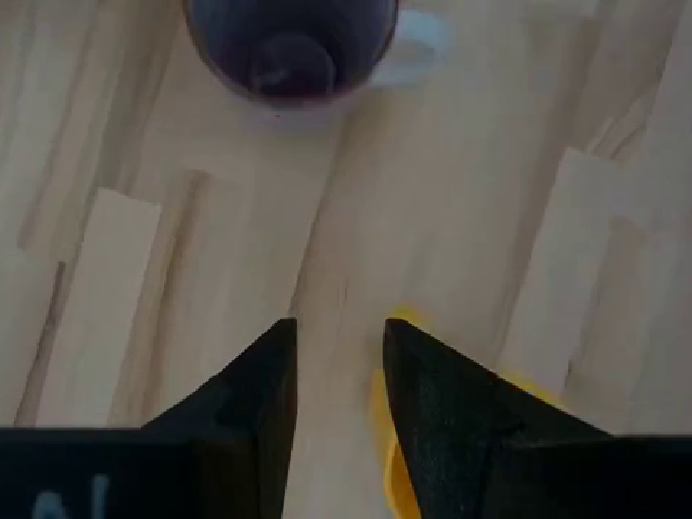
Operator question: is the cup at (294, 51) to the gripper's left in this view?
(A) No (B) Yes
B

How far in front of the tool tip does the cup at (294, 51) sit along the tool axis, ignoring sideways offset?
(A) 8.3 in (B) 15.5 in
A

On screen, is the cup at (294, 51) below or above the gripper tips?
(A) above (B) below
A

